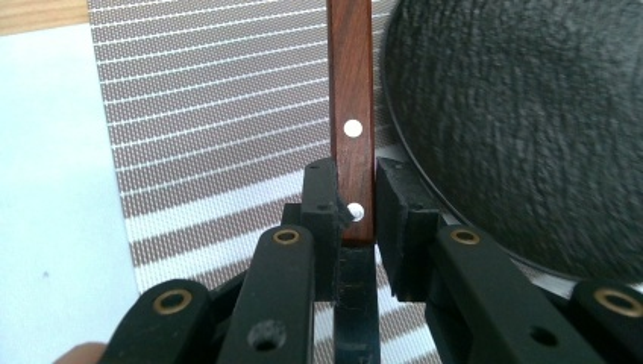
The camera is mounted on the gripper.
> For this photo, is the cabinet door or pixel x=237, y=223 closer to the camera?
I don't see the cabinet door anywhere in the frame.
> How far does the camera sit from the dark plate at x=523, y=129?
about 18.7 cm
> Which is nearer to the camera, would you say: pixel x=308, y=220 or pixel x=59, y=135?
pixel x=308, y=220
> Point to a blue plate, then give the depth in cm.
I don't see any blue plate in this image.
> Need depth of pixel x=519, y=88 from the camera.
about 19.7 cm
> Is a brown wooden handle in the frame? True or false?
true
